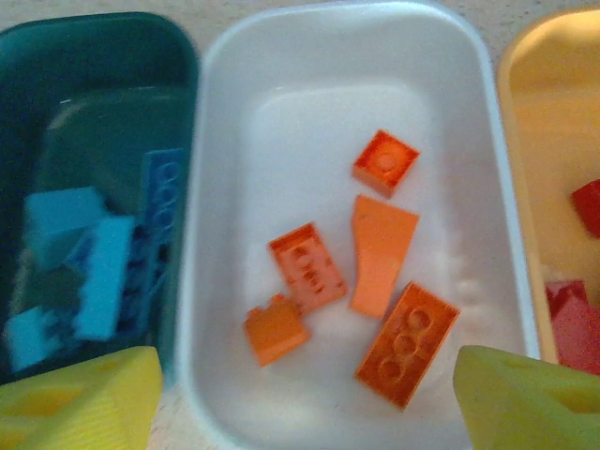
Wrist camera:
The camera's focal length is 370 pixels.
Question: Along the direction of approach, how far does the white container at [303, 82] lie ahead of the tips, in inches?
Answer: 8.2in.

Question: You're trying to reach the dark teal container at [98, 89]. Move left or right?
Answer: I'm going with left.

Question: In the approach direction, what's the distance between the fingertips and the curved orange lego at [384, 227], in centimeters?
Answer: Roughly 11.8cm ahead of the tips.

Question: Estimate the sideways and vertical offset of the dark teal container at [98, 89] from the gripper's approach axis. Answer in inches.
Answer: You'd move 6.2in left and 1.8in up.

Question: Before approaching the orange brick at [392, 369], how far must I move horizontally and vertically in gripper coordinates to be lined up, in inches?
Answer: Move 1.9in right and 3.4in down.

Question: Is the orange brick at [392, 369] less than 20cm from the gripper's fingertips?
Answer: yes

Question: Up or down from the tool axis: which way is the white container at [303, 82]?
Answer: Move the gripper up.

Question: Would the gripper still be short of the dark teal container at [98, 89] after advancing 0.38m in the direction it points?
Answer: no

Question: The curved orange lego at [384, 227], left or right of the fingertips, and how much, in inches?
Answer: 1.8in right, approximately.

